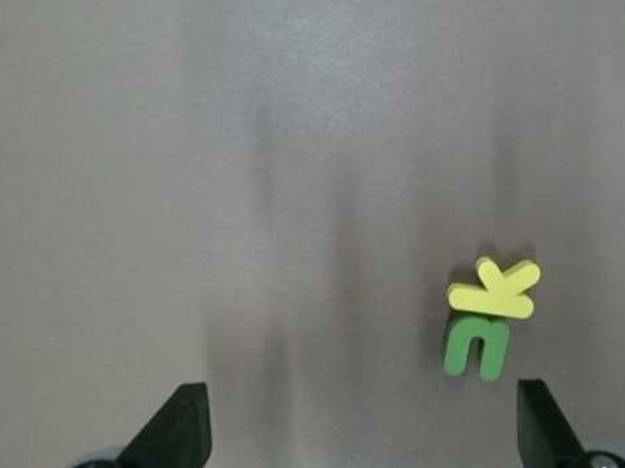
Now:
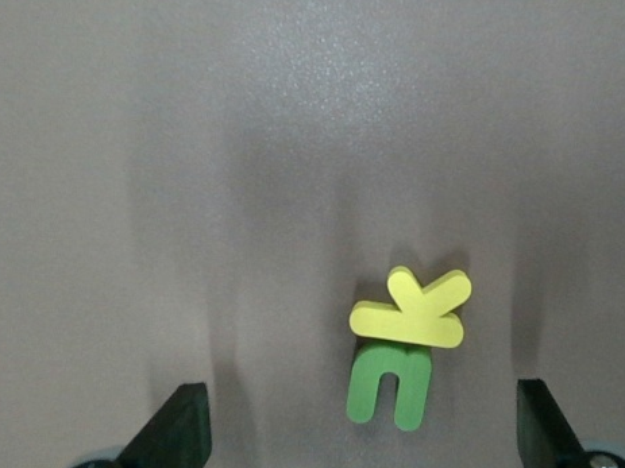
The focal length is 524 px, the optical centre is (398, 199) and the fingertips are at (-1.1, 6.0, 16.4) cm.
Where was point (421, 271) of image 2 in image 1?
[500, 260]
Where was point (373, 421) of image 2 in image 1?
[464, 373]
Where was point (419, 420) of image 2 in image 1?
[498, 372]
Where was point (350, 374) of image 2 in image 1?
[447, 339]
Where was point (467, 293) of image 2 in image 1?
[537, 277]
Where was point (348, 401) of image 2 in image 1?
[445, 359]
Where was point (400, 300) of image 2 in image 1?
[486, 282]
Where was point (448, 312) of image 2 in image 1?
[522, 291]
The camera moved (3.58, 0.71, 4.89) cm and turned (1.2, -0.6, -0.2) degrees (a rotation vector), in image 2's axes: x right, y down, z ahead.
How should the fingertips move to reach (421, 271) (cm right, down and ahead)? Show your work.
In image 1: (500, 260)
Lens distortion: small
With the camera's turn undone = (500, 260) rotated by (-1.2, 0.6, 0.2) degrees = (506, 272)
Parallax in x = 506 - 421 = 85 px
Pixels from centre = 506 - 398 = 108 px
Depth = (focal length * move right - pixels from centre * move ahead) / parallax = (524 * 3.58 - 108 * 4.89) / 85 = (1875.92 - 528.12) / 85 = 1347.8 / 85 = 15.9 cm
Right of the camera = (x - centre x) * depth / focal length = (421 - 398) * 15.9 / 524 = 0.7 cm
Down from the camera = (y - centre y) * depth / focal length = (271 - 199) * 15.9 / 524 = 2.2 cm
Offset = (right, down, depth) - fingertips = (0.7, 2.2, 15.9) - (-1.1, 6.0, 16.4) = (1.8, -3.8, -0.5) cm
If I closed now, would that point be between the fingertips? no
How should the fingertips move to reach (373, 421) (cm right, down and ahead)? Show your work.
In image 1: (464, 373)
Lens distortion: small
With the camera's turn undone = (464, 373) rotated by (-1.2, 0.6, 0.2) degrees = (469, 386)
Parallax in x = 469 - 373 = 96 px
Pixels from centre = 469 - 398 = 71 px
Depth = (focal length * move right - pixels from centre * move ahead) / parallax = (524 * 3.58 - 71 * 4.89) / 96 = (1875.92 - 347.19) / 96 = 1528.73 / 96 = 15.9 cm
Right of the camera = (x - centre x) * depth / focal length = (373 - 398) * 15.9 / 524 = -0.8 cm
Down from the camera = (y - centre y) * depth / focal length = (421 - 199) * 15.9 / 524 = 6.7 cm
Offset = (right, down, depth) - fingertips = (-0.8, 6.7, 15.9) - (-1.1, 6.0, 16.4) = (0.3, 0.7, -0.5) cm
If I closed now, would that point be between the fingertips? yes
